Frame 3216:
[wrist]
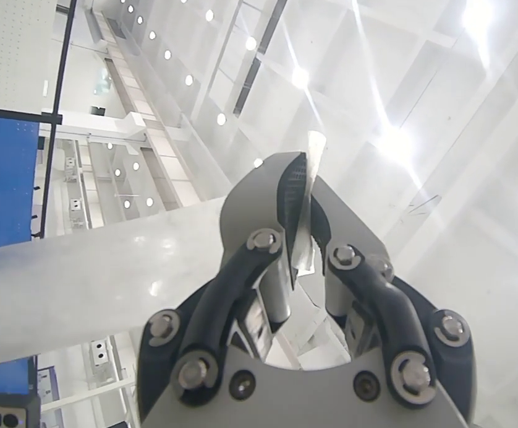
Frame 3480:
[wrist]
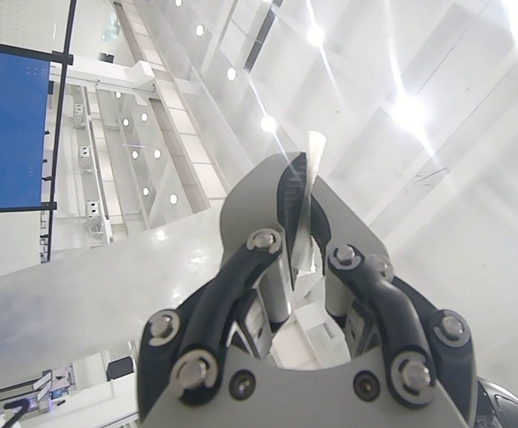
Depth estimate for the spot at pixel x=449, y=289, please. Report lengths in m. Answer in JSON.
{"answer_m": 5.52}
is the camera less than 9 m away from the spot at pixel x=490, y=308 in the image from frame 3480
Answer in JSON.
{"answer": true}
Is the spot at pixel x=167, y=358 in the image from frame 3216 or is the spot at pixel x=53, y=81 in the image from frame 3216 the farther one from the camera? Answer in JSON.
{"answer": "spot at pixel x=53, y=81 in the image from frame 3216"}
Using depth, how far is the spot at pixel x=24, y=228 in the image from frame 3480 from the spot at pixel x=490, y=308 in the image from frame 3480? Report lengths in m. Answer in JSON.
{"answer_m": 6.96}
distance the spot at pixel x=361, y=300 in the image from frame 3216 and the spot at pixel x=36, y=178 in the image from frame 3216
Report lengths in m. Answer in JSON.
{"answer_m": 2.93}
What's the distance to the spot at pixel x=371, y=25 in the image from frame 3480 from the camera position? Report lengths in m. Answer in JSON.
{"answer_m": 5.47}
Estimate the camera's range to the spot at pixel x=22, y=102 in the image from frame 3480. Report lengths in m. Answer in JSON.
{"answer_m": 2.13}
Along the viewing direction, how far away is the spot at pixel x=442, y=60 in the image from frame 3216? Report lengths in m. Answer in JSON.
{"answer_m": 4.80}
